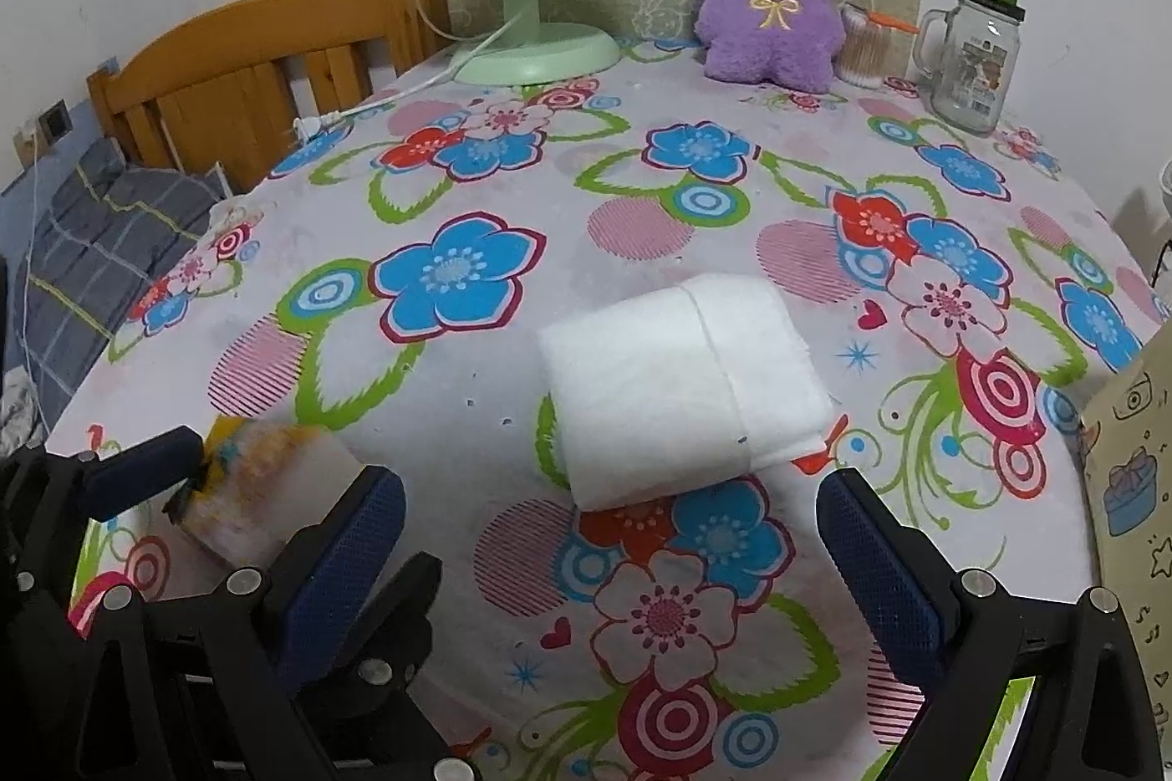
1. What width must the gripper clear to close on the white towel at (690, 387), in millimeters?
About 87 mm across.
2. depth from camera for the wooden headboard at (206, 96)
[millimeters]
614 mm, roughly.
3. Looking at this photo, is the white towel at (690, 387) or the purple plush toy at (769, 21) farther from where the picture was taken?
The purple plush toy is the farther one.
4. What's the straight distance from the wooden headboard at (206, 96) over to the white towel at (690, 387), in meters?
Roughly 0.946 m.
